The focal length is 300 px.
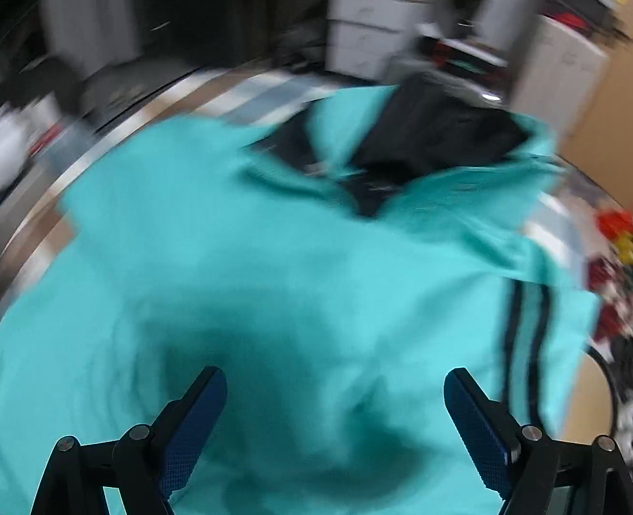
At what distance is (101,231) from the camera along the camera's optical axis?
0.247 meters

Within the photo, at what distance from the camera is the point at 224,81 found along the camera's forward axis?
469 mm

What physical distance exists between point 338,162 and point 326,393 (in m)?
0.205

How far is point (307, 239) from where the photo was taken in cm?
23.5

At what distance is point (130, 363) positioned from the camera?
185 mm

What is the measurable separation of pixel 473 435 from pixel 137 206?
316mm

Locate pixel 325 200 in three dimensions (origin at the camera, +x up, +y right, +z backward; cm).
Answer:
(5.0, 0.7, -25.7)

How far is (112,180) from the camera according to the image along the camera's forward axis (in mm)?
273

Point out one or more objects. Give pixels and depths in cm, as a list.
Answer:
- jacket (256, 265): 22.0 cm

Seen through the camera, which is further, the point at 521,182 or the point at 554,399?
the point at 521,182

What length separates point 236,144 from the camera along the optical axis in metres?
0.306

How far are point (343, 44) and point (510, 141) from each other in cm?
145.3

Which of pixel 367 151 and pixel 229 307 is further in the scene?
pixel 367 151

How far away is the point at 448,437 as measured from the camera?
0.516 ft

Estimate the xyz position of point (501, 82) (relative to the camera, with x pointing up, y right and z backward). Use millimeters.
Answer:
(720, 704, -860)

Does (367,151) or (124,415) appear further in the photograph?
(367,151)

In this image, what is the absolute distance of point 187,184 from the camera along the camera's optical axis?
0.269 m

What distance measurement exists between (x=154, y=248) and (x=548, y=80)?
4.721 feet
